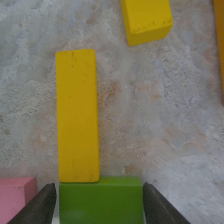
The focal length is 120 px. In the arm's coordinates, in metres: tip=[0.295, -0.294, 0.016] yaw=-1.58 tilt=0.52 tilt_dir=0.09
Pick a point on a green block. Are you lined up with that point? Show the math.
Green block: pixel (99, 201)
Going straight down, the gripper lands at: (99, 188)
Error right in the picture ~ 0.001 m
Error up in the picture ~ -0.002 m
Picture right, in the arm's axes = (cos(yaw), sin(yaw)) = (cos(-1.58), sin(-1.58)) = (-0.009, -1.000)
Picture up, in the arm's axes = (-sin(yaw), cos(yaw)) = (1.000, -0.009)
Move = error right * picture right + error up * picture up = 0.001 * (-0.009, -1.000) + (-0.002) * (1.000, -0.009) = (-0.002, -0.001) m
Target = tip + move = (0.295, -0.294) + (-0.002, -0.001) = (0.293, -0.295) m
Length of the move = sqrt((-0.002)**2 + (-0.001)**2) = 0.002 m
Lined up (within 0.02 m)? 0.002 < 0.02, so yes
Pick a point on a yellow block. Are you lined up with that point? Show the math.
Yellow block: pixel (78, 116)
Going straight down, the gripper lands at: (99, 188)
Error right in the picture ~ -0.013 m
Error up in the picture ~ 0.050 m
Picture right, in the arm's axes = (cos(yaw), sin(yaw)) = (cos(-1.58), sin(-1.58)) = (-0.009, -1.000)
Picture up, in the arm's axes = (-sin(yaw), cos(yaw)) = (1.000, -0.009)
Move = error right * picture right + error up * picture up = -0.013 * (-0.009, -1.000) + 0.050 * (1.000, -0.009) = (0.050, 0.013) m
Target = tip + move = (0.295, -0.294) + (0.050, 0.013) = (0.345, -0.281) m
Length of the move = sqrt(0.050**2 + 0.013**2) = 0.052 m
Lined up (within 0.02 m)? 0.052 >= 0.02, so no
